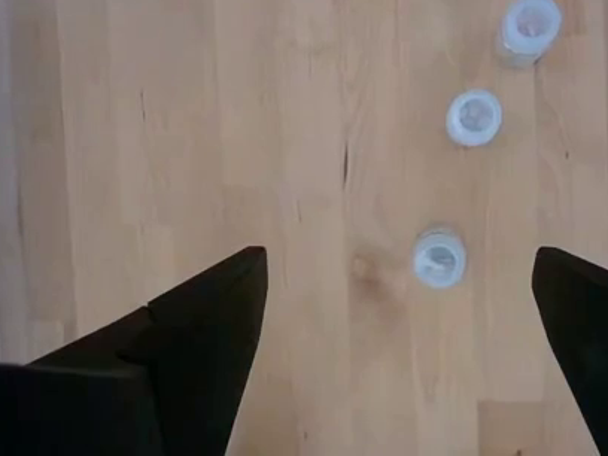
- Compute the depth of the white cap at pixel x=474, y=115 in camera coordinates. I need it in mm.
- 288mm
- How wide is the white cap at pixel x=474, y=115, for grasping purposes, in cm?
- 3.1cm
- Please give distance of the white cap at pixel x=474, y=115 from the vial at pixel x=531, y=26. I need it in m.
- 0.061m
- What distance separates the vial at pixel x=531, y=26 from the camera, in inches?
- 11.1in
